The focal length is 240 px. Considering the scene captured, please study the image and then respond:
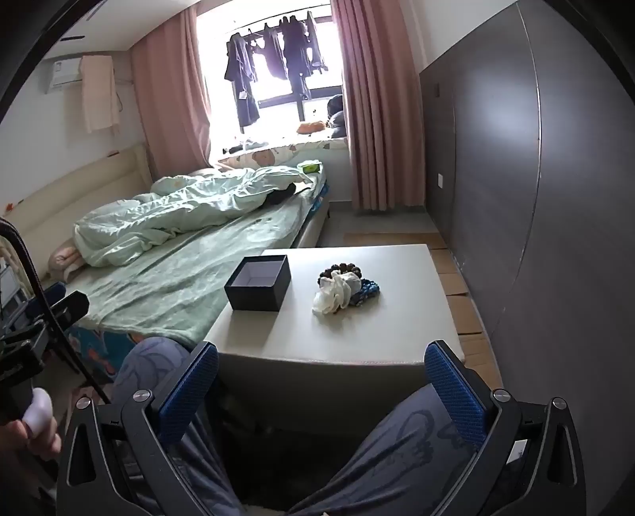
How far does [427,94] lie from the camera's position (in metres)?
1.25

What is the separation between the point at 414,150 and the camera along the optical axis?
160.2cm

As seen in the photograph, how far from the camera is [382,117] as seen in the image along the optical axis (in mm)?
1468

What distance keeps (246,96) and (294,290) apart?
7.588 feet

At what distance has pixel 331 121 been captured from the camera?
69.35 inches

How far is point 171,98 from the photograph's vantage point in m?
1.52

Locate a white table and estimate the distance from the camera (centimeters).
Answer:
[302,337], 38.7 centimeters

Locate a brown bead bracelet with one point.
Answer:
(342, 270)

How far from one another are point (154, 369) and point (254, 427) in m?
0.40

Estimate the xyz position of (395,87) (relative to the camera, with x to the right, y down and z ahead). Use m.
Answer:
(0.539, -1.349, 1.335)

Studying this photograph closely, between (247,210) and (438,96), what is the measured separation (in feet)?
4.29

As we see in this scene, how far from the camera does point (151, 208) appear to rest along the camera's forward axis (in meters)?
1.16

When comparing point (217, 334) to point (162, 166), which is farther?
point (162, 166)

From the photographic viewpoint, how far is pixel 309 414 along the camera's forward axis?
441 mm

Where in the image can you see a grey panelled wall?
(536, 178)

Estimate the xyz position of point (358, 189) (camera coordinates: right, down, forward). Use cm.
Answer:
(30.1, -65.6, 183.8)

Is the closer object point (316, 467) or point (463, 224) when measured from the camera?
point (316, 467)

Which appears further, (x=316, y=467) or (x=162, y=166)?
(x=162, y=166)

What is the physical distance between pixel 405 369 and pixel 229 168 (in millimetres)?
2103

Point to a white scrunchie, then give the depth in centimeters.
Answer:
(333, 295), 43.0 centimeters

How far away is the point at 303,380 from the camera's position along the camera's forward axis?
0.36m
